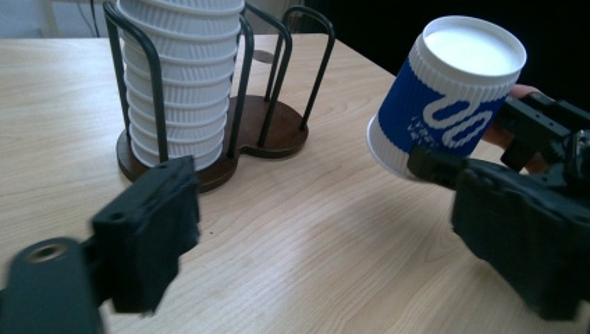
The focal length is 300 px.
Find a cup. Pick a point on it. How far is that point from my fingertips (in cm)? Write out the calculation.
Where the fingertips would meet: pixel (320, 187), depth ≈ 11.4 cm
Cup: pixel (445, 98), depth ≈ 17.3 cm
Ahead = object depth − fingertip depth = 17.3 − 11.4 = 5.9 cm
Right of the fingertips ≈ 7.7 cm
Down from the fingertips ≈ -4.7 cm
Total distance = √(ahead² + right² + down²) = √(5.9² + 7.7² + (-4.7)²) = 10.8 cm
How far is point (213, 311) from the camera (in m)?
0.194
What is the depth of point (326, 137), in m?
0.379
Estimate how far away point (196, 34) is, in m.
0.184
